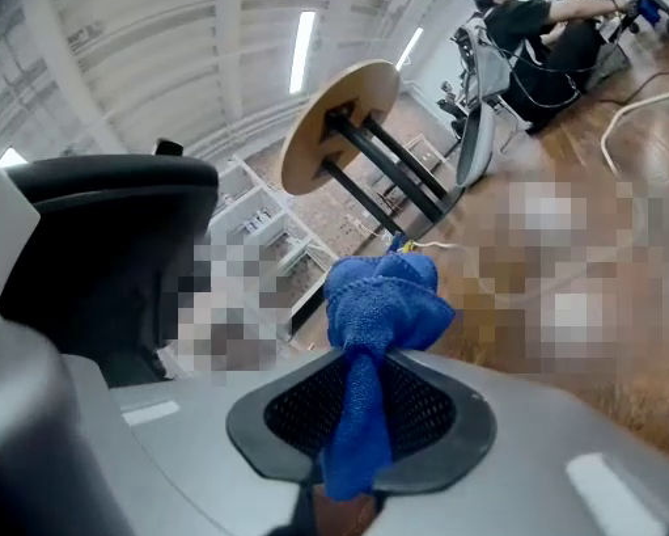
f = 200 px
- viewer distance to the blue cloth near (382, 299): 0.103 meters.
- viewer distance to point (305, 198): 2.950 meters.
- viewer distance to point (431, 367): 0.075 meters.
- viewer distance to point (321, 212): 2.963 meters.
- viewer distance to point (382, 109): 1.050 meters.
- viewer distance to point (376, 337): 0.100 meters.
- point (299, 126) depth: 0.694 meters.
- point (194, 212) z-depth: 0.269 meters.
